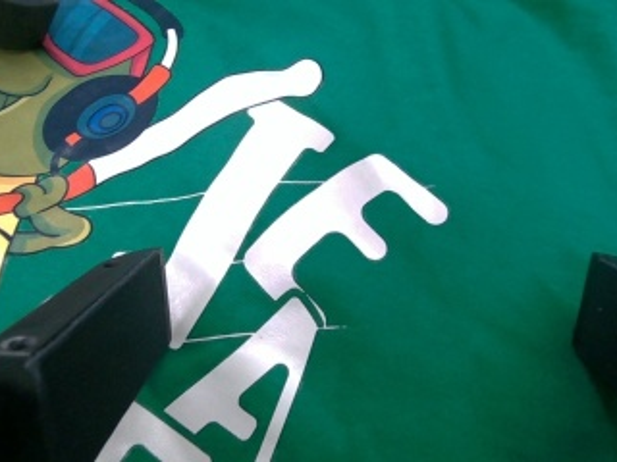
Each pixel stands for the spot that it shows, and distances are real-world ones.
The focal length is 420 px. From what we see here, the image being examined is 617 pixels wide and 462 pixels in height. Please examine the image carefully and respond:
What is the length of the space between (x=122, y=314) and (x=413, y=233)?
5.7cm

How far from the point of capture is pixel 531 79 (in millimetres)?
102

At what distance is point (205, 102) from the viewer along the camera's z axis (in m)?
0.103

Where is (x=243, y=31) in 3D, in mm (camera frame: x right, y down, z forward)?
(-17, -54, 113)

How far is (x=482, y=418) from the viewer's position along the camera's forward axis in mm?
75

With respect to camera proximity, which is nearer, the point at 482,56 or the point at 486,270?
the point at 486,270

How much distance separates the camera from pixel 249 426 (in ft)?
0.252

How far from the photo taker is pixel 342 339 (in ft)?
0.266

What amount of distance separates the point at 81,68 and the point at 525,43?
4.52 inches

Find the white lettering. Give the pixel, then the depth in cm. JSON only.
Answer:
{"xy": [307, 231], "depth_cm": 9.0}

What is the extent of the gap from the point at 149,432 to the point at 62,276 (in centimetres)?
3.8

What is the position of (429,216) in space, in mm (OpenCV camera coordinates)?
(26, -3, 91)

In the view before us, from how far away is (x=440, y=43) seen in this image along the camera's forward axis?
10.6cm

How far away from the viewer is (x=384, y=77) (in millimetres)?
102

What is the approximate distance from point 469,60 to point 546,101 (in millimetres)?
22

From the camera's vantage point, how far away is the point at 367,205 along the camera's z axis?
92 millimetres
